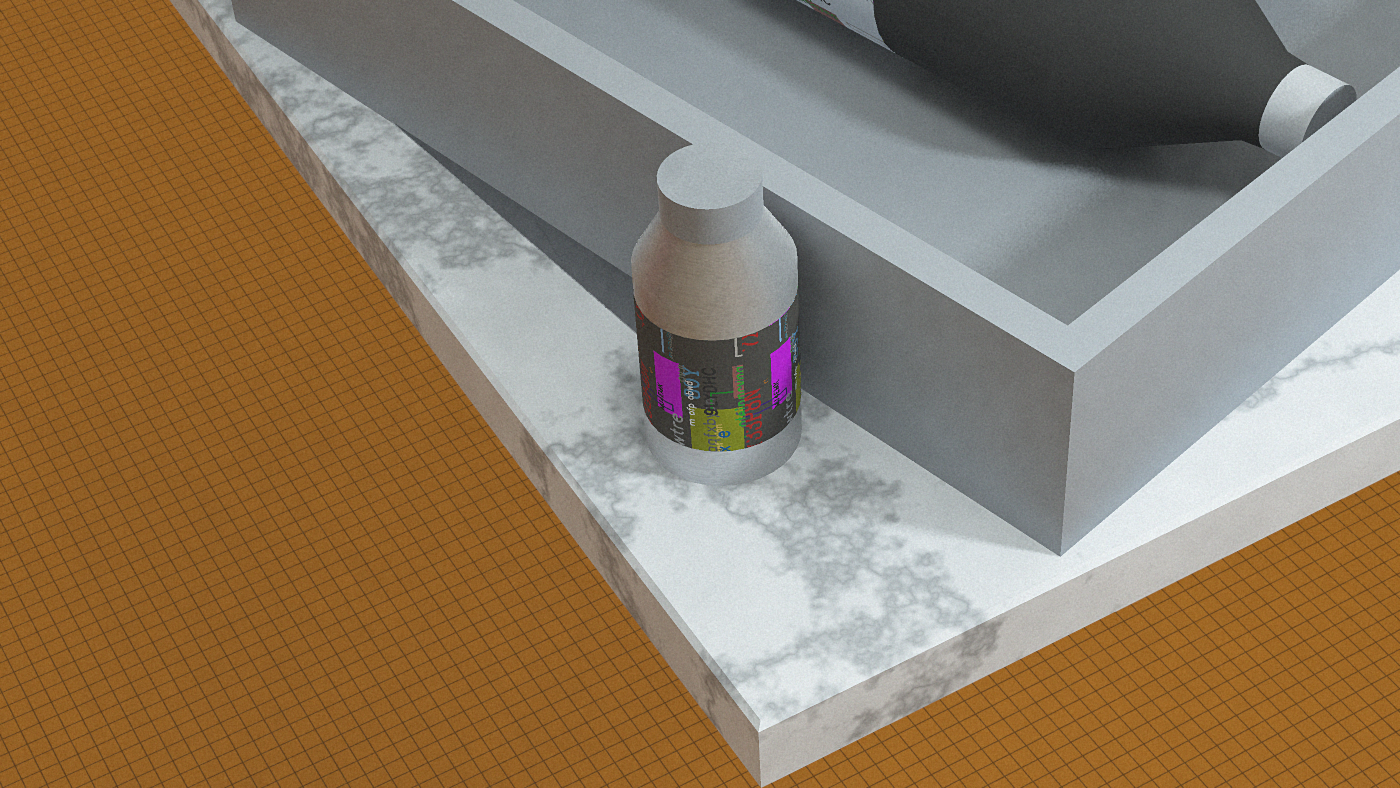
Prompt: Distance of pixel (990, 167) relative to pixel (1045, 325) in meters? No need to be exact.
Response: Roughly 0.17 m in a straight line.

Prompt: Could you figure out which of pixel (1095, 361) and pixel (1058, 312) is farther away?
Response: Pixel (1058, 312) is further.

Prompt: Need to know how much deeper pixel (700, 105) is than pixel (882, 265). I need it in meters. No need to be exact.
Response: Around 0.17 m deeper.

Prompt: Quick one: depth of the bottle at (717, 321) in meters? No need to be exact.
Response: Depth: 0.73 m.

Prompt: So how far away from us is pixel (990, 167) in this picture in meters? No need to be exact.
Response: Maybe 0.88 m.

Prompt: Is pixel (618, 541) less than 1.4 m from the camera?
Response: Yes.

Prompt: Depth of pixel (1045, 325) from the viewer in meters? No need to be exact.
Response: Depth: 0.71 m.

